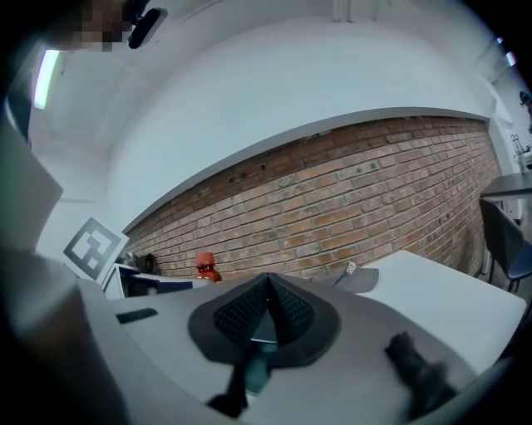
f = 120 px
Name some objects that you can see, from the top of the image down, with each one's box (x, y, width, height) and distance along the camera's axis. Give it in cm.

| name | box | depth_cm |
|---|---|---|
| red bottle | [195, 252, 27, 31] | 17.2 |
| gray mat | [313, 263, 66, 31] | 36.1 |

